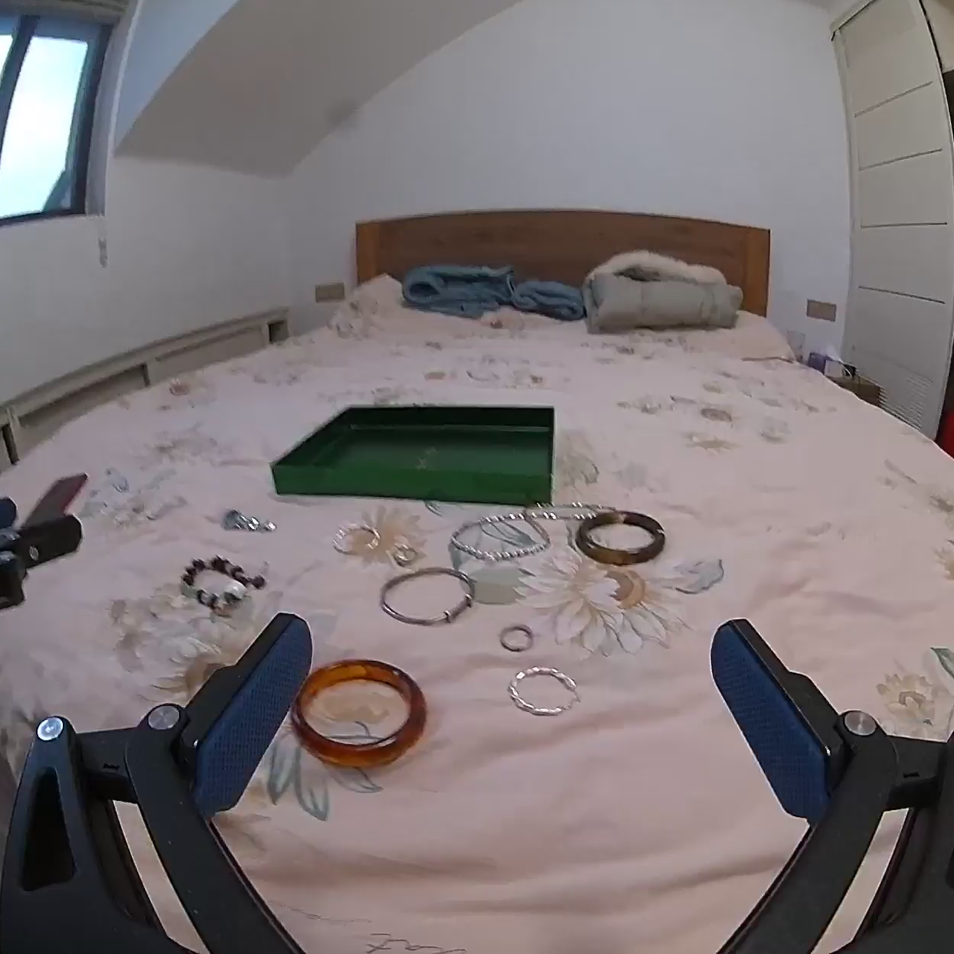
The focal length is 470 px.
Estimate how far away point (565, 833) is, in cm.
17.1
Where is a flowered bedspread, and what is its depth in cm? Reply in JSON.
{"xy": [626, 821], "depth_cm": 17.4}
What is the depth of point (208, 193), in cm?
138.9
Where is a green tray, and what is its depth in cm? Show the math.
Position in the image: (426, 454)
Endpoints: (288, 453), (553, 456)
Size in pixels = √((553 - 288)² + (456 - 453)²) = 265 px
True size ≈ 31.4 cm
Depth = focal length × true size / size in pixels = 470 × 31.4 / 265 = 55.7 cm
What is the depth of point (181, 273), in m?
1.386
